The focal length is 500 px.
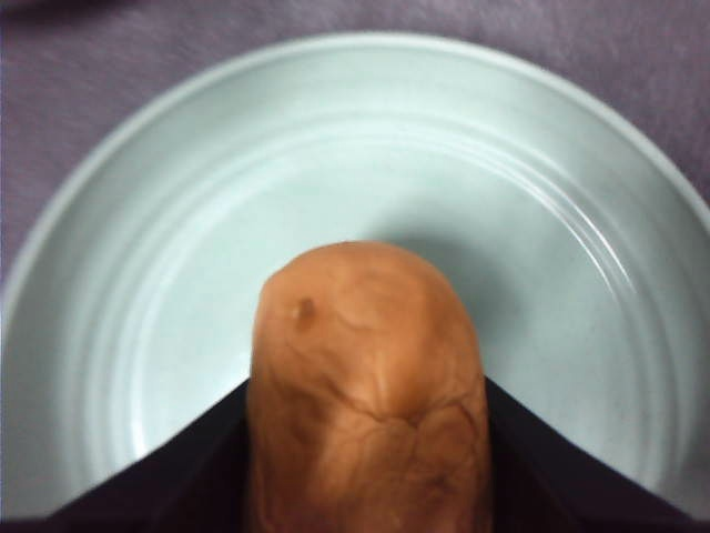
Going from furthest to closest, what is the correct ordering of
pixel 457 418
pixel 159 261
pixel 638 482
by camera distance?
1. pixel 159 261
2. pixel 638 482
3. pixel 457 418

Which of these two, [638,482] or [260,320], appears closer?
[260,320]

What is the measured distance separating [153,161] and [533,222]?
11.1 cm

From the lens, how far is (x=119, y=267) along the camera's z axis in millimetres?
149

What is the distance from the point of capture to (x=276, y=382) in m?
0.092

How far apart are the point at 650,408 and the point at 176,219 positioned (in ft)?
0.469

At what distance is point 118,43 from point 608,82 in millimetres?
163

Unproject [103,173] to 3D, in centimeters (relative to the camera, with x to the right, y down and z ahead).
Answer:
(-7.4, -2.6, 14.4)

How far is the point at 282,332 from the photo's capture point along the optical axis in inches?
3.80

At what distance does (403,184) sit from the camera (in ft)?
0.486

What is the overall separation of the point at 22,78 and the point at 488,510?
20.1 cm

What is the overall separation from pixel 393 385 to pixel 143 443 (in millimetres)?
97

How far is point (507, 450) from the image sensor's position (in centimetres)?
8.7

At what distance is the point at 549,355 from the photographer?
0.139 m

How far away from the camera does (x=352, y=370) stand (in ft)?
0.290

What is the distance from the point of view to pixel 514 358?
0.140 metres

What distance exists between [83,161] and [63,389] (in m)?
0.076

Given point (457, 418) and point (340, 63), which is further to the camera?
point (340, 63)

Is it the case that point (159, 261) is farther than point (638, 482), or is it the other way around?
point (159, 261)

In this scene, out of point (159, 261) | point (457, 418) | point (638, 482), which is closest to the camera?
point (457, 418)

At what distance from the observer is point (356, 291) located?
9.7cm

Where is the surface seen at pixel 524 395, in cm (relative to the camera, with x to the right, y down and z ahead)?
(4.4, 3.6, 13.8)

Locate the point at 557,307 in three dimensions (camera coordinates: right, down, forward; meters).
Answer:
(0.054, 0.012, 0.140)
